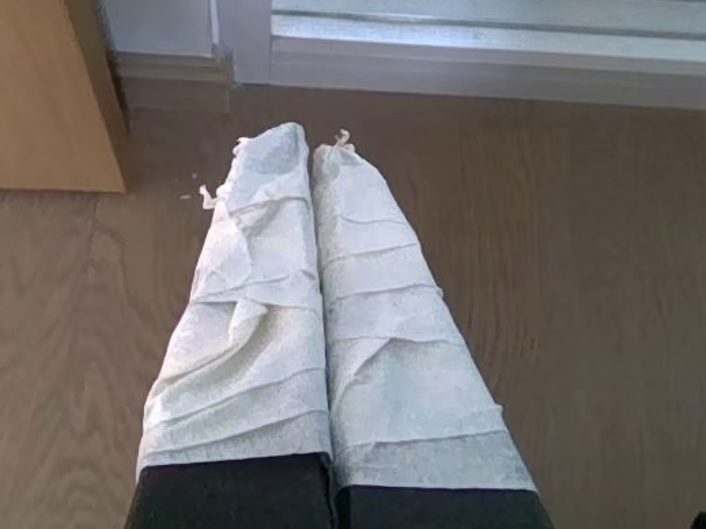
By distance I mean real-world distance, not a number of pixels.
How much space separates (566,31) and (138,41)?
0.377 m

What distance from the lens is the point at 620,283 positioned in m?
0.810

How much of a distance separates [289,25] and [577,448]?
16.91 inches

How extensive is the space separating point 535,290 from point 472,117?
0.564 feet

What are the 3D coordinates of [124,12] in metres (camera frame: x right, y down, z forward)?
(-0.184, -0.203, 0.683)

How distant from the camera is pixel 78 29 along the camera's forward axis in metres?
0.519

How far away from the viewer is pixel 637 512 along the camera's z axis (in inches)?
29.48

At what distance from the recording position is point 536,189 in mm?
829

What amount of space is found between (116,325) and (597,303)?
413 mm

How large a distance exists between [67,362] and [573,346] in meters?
0.426

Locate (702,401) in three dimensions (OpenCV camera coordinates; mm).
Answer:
(282, 111, 785)

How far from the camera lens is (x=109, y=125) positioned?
2.129ft

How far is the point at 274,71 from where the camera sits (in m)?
0.810

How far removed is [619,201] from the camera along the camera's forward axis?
0.835m

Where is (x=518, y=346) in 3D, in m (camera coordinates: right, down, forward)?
(0.136, 0.067, 0.780)

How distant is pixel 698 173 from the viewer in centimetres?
85.4

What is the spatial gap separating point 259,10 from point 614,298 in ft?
1.283

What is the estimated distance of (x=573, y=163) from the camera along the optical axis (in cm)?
84.2
